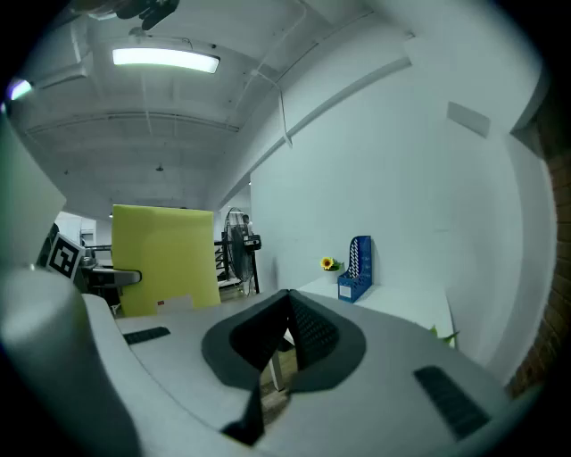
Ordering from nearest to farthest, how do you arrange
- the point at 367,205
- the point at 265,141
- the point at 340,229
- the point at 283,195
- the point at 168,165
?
the point at 367,205 < the point at 340,229 < the point at 283,195 < the point at 265,141 < the point at 168,165

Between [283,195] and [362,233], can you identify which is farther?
[283,195]

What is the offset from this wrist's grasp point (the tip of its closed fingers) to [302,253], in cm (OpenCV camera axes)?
(14.4, 18.0, 104.5)

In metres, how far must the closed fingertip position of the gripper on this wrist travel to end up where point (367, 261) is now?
0.738

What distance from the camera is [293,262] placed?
124.0cm

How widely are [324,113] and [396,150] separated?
2.287 feet

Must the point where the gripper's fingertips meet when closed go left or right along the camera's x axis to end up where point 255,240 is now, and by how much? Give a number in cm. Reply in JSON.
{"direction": "left", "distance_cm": 29.9}

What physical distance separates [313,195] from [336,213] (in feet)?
0.841

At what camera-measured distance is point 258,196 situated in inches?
71.03

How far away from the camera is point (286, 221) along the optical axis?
1.319 meters

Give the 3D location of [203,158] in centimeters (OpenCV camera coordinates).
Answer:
(-236.6, -193.0, 324.2)

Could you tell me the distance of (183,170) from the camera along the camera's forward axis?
345.2cm

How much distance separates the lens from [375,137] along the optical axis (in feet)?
2.106

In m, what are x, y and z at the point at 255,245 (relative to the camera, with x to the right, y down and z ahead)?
(-0.309, 0.193, 1.294)

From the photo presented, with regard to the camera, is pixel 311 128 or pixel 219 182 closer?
pixel 311 128

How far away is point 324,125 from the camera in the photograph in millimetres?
926

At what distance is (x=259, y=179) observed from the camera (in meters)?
1.785

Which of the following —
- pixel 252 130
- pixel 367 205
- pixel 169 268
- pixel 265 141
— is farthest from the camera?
pixel 252 130

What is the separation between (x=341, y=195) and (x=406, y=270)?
1.931 ft

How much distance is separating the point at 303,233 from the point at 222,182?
3.089 metres

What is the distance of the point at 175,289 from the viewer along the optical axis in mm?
240

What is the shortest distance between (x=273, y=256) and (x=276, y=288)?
0.386m

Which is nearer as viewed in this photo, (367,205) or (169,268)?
(169,268)

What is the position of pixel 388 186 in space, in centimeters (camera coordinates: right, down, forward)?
(55.2, -21.9, 61.8)

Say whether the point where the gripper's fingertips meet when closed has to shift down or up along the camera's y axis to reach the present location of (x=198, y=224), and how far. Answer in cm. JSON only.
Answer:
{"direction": "up", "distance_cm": 5.8}

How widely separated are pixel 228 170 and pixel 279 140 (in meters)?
2.031

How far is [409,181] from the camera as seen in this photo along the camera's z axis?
53.2 cm
